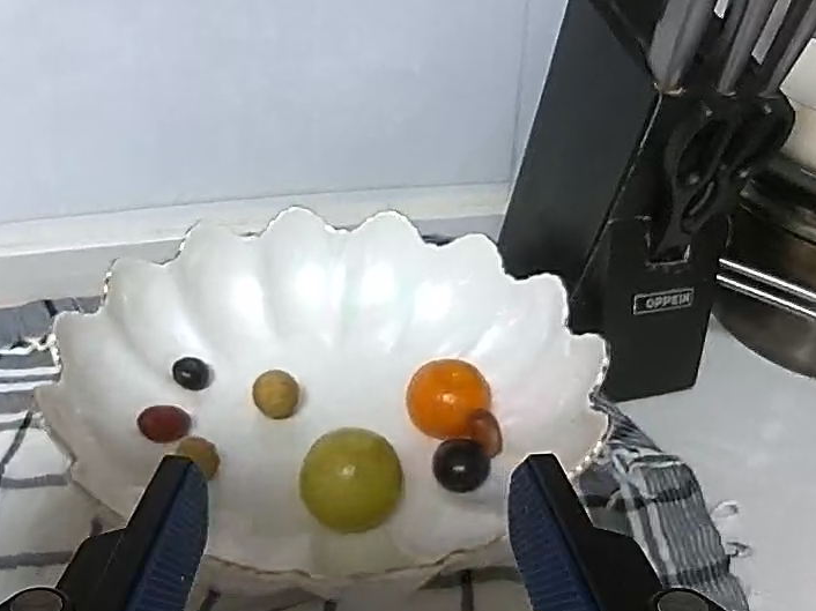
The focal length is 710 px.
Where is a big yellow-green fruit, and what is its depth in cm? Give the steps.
Pixel: (350, 481)
Edge pixels: (350, 427), (350, 533)
Size in pixels = 533 - 427 = 106 px
Real size ≈ 4.8 cm
Distance from the camera = focal length * real size / size in pixels = 710 * 4.8 / 106 = 32.2 cm
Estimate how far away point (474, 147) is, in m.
0.522
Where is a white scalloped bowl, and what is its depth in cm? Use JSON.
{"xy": [345, 308], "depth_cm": 45.7}
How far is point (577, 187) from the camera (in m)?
0.385
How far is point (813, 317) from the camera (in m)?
0.376
